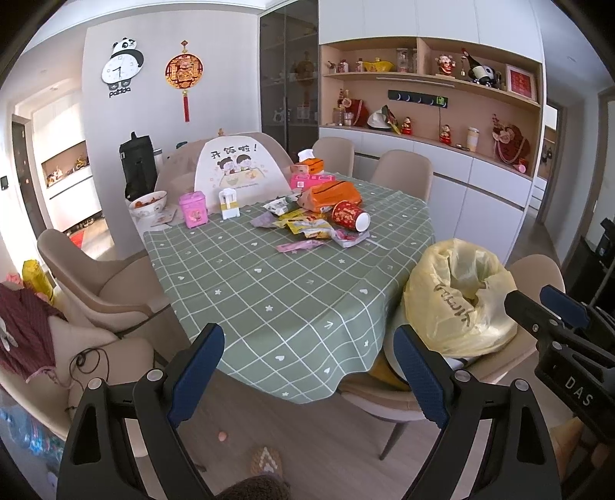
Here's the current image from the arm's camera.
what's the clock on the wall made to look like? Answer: a black and white panda
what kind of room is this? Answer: it looks like a dining area in a home.
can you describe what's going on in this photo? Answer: two black gripper arms with blue pads reach in from the bottom of a home dining area. ahead of them is a table cluttered with packets and wrappers, with padded chairs around it and a big yellowish plastic bag on the right. behind it there are white cabinets with open shelves full of ornaments, and a clock and a red hanging decoration on the wall.
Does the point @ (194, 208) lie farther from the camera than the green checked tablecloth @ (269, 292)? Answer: Yes
